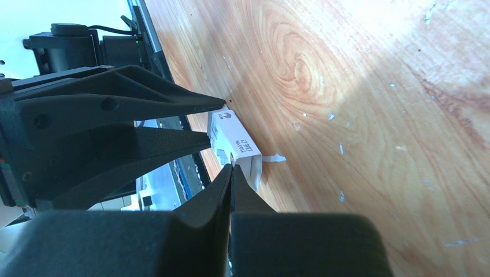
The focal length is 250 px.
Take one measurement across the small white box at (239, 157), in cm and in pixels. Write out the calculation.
True size ≈ 6.4 cm
Opposite edges: (210, 111), (258, 188)
Size in pixels = √((258 - 210)² + (188 - 111)²) = 91 px
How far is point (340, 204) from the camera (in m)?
0.11
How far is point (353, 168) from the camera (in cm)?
9.9
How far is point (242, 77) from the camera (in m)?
0.16
